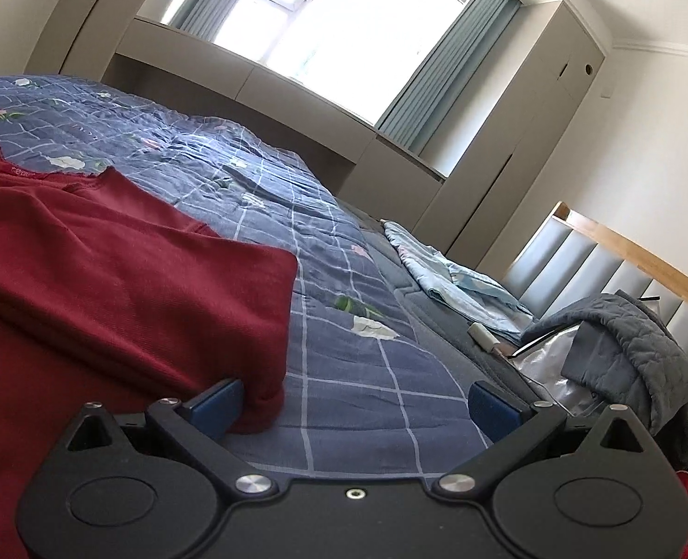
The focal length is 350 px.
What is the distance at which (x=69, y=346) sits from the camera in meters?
0.10

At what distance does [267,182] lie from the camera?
24.98 inches

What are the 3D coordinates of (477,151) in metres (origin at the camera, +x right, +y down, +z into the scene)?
(0.741, -0.731, 1.771)

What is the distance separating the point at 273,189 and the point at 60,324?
52.8 centimetres

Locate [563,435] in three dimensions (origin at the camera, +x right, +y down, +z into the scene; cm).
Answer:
(5.8, 4.1, 7.2)

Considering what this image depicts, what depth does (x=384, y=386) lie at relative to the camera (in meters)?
0.23

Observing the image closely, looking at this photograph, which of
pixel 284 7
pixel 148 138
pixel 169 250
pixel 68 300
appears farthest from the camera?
pixel 284 7

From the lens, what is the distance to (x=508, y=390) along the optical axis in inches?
19.11

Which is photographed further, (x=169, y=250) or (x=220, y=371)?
(x=169, y=250)

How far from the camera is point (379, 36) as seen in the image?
1875 millimetres

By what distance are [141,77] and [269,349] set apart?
2.03m

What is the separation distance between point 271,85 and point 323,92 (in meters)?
0.64

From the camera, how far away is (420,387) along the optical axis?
0.25 m

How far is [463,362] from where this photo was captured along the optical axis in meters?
0.47

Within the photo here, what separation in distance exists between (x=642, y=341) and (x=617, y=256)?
97.4cm

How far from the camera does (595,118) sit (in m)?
1.61

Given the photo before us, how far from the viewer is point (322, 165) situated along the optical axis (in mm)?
1751

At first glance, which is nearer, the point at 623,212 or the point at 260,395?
the point at 260,395

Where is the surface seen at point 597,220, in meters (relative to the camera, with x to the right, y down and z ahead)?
(1.318, -0.333, 1.452)

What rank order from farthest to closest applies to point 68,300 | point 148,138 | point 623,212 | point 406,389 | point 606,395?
point 623,212, point 148,138, point 606,395, point 406,389, point 68,300

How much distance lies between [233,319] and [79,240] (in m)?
0.10

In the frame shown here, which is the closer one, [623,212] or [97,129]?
[97,129]

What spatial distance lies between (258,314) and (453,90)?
2354 mm
